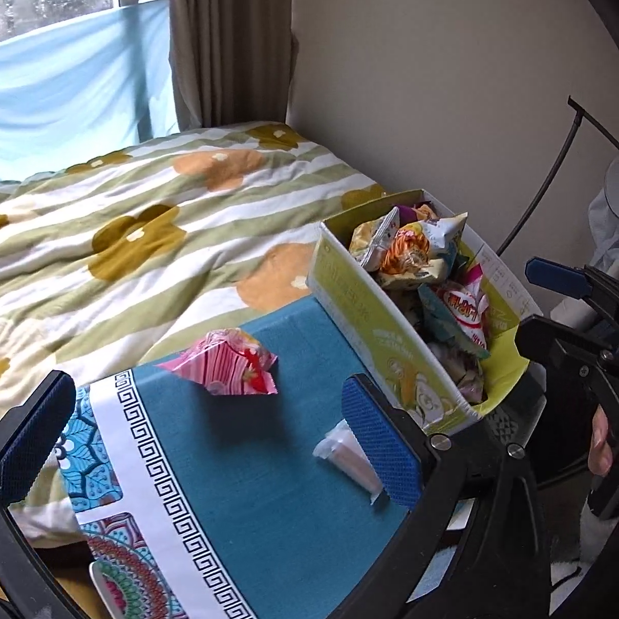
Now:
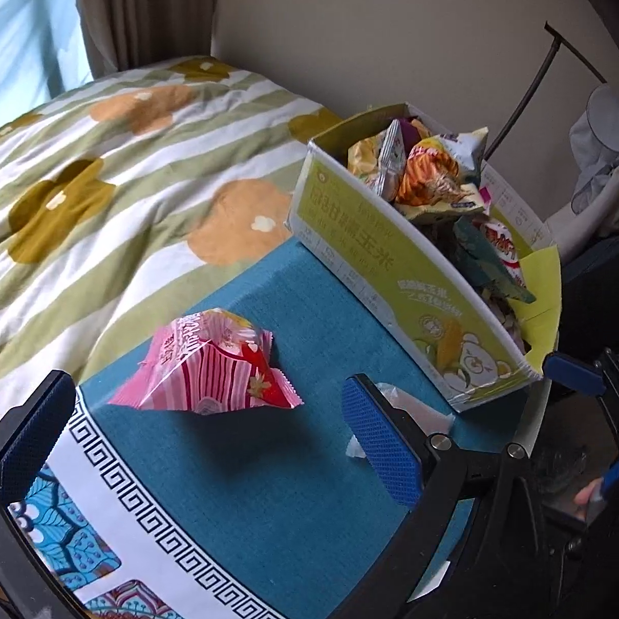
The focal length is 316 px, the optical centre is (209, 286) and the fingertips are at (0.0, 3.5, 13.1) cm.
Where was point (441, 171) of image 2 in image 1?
[411, 248]
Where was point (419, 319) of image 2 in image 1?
[387, 361]
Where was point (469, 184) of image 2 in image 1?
[438, 259]
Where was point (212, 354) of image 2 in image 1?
[225, 349]
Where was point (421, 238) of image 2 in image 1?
[386, 298]
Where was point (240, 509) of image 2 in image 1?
[222, 475]
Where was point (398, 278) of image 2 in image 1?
[372, 327]
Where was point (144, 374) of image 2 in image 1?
[181, 358]
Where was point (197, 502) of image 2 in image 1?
[193, 462]
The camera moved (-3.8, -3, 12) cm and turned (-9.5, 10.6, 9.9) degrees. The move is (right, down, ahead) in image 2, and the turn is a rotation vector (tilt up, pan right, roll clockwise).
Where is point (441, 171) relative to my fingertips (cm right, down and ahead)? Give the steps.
Match in image 1: (411, 248)
Lens distortion: too large to triangulate
Depth ~ 19.1 cm
Right of the camera ~ 18.8 cm
Down from the camera ~ -9.3 cm
From the fingertips = (right, down, depth) - fingertips = (18.8, -9.3, 19.1) - (0.0, 3.5, 13.1) = (18.8, -12.8, 6.0) cm
If I closed now, would that point be between the fingertips? no
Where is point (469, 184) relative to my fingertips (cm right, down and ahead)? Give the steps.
Match in image 1: (438, 259)
Lens distortion: too large to triangulate
Depth ~ 19.2 cm
Right of the camera ~ 22.5 cm
Down from the camera ~ -8.8 cm
From the fingertips = (right, down, depth) - fingertips = (22.5, -8.8, 19.2) - (0.0, 3.5, 13.1) = (22.5, -12.3, 6.1) cm
If I closed now, would that point be between the fingertips? no
